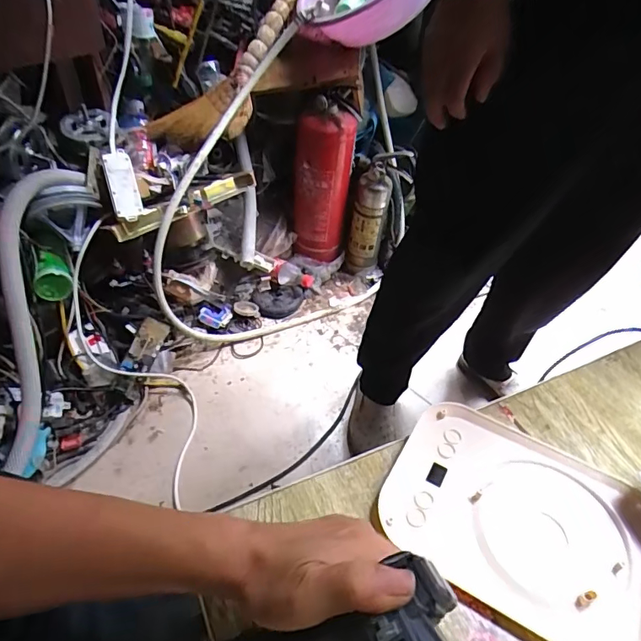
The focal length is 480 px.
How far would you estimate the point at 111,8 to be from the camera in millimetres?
1020

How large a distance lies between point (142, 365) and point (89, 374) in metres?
0.12

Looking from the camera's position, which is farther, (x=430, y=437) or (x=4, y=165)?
(x=4, y=165)

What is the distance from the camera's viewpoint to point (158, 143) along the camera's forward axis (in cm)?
109.6

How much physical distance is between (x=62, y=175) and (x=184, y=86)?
36.4 centimetres

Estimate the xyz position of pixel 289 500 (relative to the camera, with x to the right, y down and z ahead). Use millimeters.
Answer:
(-27, 160, 422)

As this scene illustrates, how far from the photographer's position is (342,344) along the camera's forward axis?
118.7 cm

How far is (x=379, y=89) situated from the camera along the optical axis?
1305 millimetres

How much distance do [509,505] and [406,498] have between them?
95 millimetres

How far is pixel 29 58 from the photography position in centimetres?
79.5

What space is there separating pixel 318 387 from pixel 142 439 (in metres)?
0.38

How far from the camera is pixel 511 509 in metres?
0.43

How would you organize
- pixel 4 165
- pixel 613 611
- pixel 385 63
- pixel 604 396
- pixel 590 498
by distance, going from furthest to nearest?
pixel 385 63 > pixel 4 165 > pixel 604 396 > pixel 590 498 > pixel 613 611

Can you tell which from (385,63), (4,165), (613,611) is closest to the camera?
(613,611)

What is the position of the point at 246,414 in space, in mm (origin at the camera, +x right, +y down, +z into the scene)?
(-159, 203, 1026)

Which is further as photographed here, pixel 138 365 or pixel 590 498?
pixel 138 365

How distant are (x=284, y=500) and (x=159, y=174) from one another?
88.3 centimetres

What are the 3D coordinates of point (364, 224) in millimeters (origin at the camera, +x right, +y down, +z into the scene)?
(119, -256, 1273)

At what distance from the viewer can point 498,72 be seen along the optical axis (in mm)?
510

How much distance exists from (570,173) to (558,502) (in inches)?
18.05

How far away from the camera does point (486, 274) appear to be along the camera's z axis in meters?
0.77

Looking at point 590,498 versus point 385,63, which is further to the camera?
point 385,63

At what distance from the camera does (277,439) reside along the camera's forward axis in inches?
39.42
